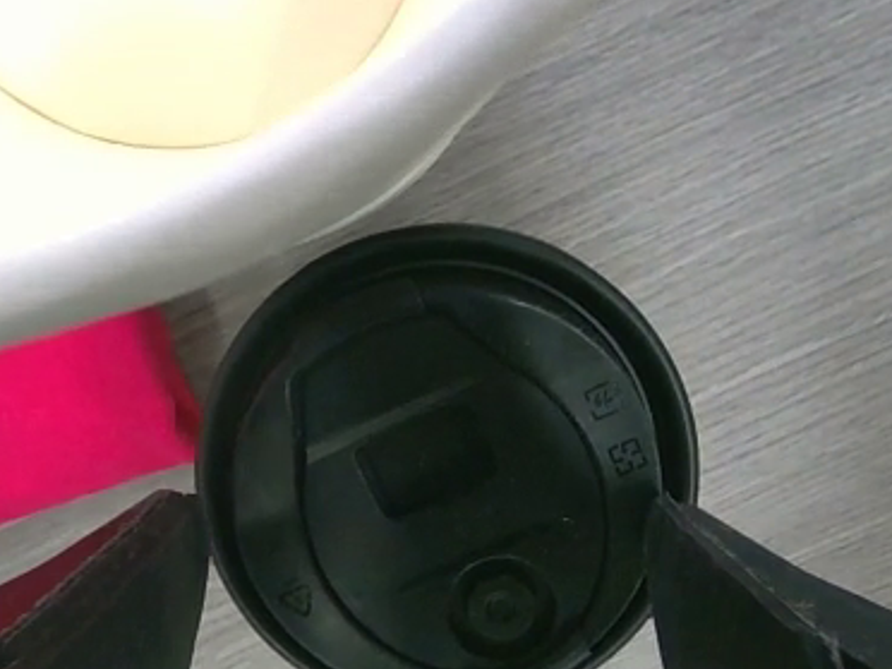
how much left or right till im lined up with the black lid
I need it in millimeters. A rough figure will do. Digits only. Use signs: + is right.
4
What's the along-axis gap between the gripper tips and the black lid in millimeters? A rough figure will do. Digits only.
12
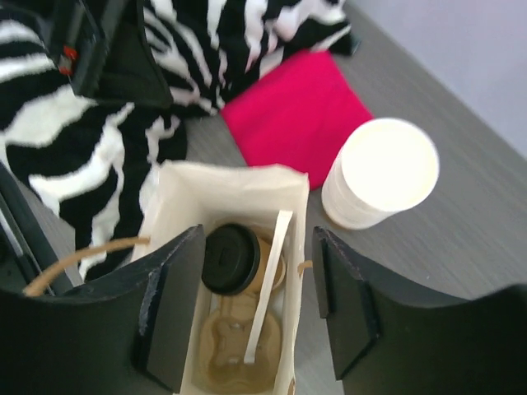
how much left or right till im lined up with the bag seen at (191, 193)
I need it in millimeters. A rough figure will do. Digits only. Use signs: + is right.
-62
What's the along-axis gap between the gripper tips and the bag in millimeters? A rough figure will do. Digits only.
100
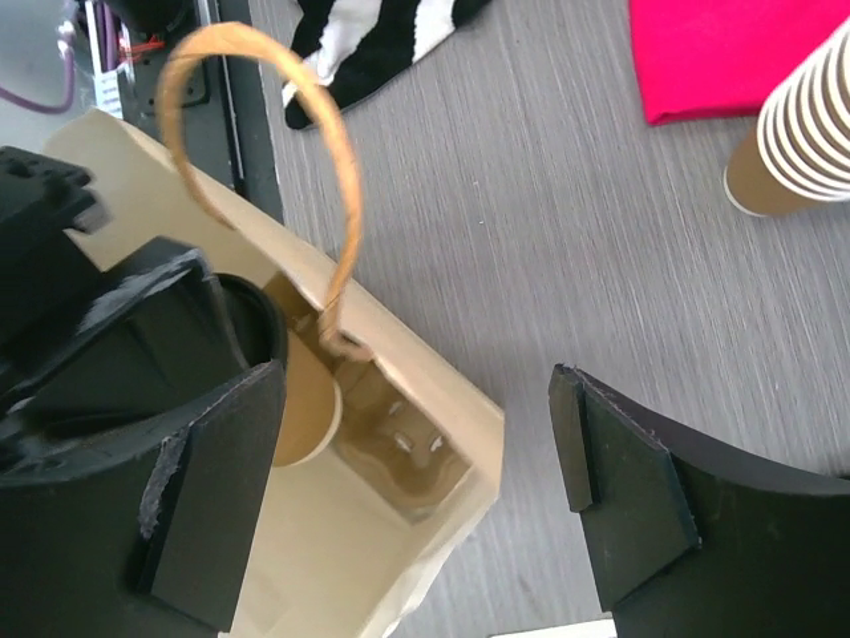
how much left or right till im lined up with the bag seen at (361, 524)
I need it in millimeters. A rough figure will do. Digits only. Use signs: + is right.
-51
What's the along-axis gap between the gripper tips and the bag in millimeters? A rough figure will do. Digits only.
62
